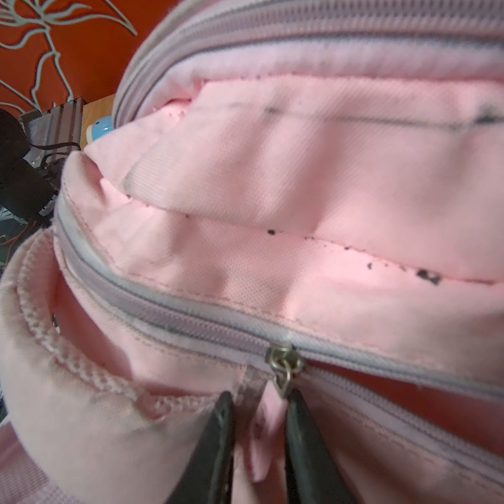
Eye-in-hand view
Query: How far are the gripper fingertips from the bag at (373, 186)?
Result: 0.074 metres from the fingertips.
